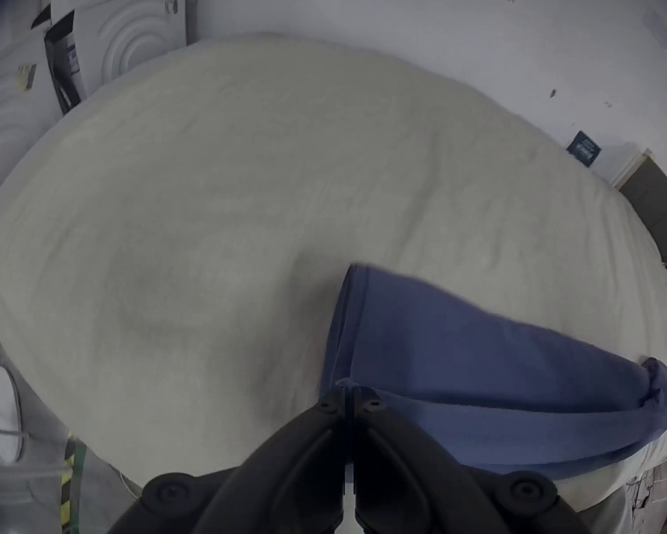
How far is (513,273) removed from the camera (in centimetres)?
20.2

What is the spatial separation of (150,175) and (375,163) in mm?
230

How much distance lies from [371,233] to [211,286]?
0.12 meters

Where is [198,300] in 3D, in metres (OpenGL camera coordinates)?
(-0.087, -0.020, -0.148)

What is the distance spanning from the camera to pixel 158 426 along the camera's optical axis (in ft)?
0.34

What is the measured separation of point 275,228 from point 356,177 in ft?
0.32

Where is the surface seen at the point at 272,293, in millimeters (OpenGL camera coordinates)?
(-39, -16, -158)

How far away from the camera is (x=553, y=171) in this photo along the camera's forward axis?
15.58 inches

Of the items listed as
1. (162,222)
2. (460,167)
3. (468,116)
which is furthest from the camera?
(468,116)

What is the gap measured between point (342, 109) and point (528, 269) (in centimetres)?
30.9

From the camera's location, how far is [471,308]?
0.579 ft

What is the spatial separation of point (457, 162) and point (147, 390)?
0.38m

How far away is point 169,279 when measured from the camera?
152 millimetres

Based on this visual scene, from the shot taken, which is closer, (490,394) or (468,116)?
(490,394)

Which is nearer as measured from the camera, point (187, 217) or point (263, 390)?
point (263, 390)

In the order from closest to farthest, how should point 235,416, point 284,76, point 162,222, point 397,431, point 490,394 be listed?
point 397,431 < point 235,416 < point 490,394 < point 162,222 < point 284,76

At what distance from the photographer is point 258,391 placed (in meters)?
0.13

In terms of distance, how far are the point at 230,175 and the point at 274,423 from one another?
0.20 m

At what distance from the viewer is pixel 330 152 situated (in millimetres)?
249

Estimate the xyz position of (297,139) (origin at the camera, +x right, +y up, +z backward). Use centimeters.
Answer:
(-4.0, 14.0, -25.5)

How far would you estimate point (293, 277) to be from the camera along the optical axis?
6.56 inches

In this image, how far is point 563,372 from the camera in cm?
16.0

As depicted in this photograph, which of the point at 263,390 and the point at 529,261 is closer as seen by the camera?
the point at 263,390
